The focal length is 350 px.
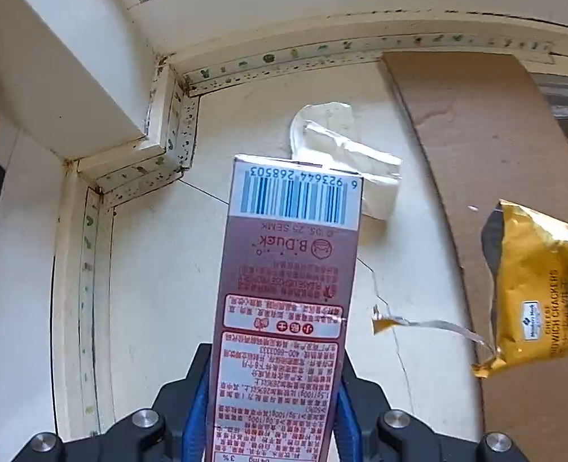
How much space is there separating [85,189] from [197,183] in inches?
4.30

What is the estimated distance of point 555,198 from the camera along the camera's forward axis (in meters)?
0.22

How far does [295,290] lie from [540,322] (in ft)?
0.31

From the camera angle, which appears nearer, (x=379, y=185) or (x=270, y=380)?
(x=270, y=380)

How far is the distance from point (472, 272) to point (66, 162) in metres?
0.35

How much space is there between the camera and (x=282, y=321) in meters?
0.09

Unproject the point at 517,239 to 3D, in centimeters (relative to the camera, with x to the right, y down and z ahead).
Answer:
(9.1, 0.1, 11.4)

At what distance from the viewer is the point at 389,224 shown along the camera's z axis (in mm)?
246

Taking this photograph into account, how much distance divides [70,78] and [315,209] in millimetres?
208

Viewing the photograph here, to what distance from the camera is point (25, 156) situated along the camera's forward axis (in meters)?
0.22

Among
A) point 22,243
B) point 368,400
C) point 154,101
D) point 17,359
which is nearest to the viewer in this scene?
point 368,400

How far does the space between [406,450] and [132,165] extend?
0.29 m

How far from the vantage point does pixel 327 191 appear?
0.09 metres

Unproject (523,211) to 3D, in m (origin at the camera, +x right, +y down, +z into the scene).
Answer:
(0.097, -0.011, 0.116)

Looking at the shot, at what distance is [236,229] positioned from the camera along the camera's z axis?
0.09 meters

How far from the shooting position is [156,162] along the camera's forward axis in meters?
0.28

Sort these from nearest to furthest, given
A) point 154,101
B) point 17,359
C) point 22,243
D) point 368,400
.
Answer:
point 368,400 → point 17,359 → point 22,243 → point 154,101

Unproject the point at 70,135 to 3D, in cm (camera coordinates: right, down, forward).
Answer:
(-17.4, -8.4, 24.1)

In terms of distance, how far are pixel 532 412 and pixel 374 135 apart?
0.25 m

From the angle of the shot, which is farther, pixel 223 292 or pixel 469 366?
pixel 469 366

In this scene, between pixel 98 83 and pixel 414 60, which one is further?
pixel 414 60

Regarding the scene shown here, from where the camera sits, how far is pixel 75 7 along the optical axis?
17.0cm

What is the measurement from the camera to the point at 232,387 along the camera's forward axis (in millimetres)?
84
